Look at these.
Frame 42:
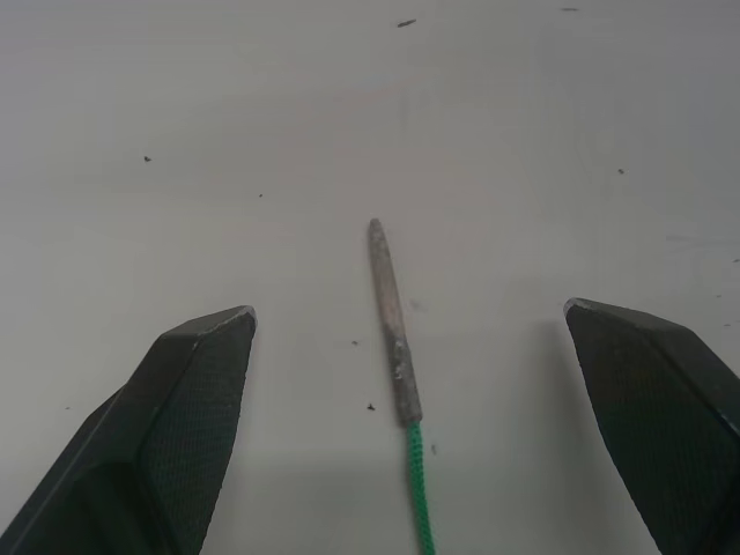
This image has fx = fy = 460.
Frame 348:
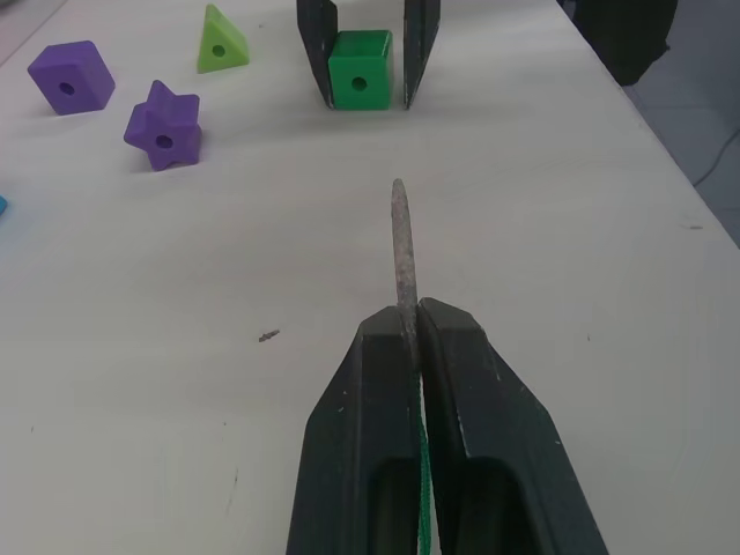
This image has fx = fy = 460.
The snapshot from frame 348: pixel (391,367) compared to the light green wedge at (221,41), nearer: pixel (391,367)
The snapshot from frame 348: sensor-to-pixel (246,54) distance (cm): 28.6
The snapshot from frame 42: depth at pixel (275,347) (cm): 10.7
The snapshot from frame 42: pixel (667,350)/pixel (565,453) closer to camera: pixel (667,350)
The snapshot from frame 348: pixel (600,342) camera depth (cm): 13.9
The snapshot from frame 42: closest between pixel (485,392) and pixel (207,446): pixel (207,446)
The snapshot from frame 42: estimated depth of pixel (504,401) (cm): 9.9
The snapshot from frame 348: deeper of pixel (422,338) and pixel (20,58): pixel (20,58)
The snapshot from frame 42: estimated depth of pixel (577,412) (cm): 9.7
